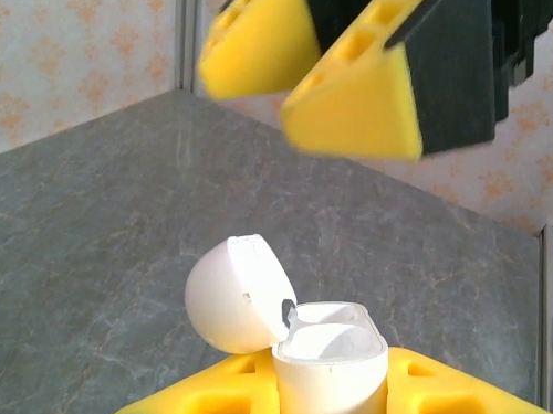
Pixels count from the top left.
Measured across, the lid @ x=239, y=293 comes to 2cm.
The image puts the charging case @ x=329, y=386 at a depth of 7cm.
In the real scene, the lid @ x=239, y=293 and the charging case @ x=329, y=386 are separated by 2cm, point to point.
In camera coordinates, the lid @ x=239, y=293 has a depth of 7cm.
